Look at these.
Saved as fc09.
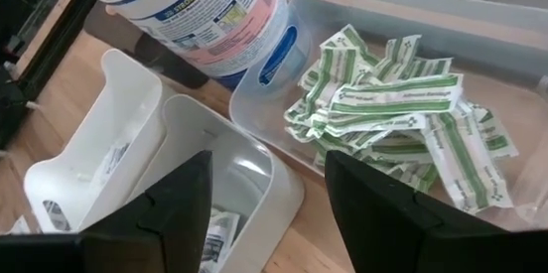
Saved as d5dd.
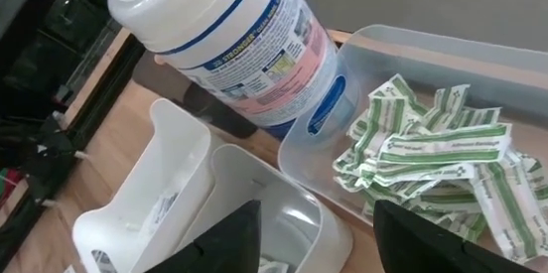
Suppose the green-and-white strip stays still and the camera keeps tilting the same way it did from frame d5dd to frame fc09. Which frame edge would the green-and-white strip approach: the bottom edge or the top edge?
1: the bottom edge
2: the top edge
2
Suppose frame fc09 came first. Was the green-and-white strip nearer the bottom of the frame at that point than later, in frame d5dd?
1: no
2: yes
1
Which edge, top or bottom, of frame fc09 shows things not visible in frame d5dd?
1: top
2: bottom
2
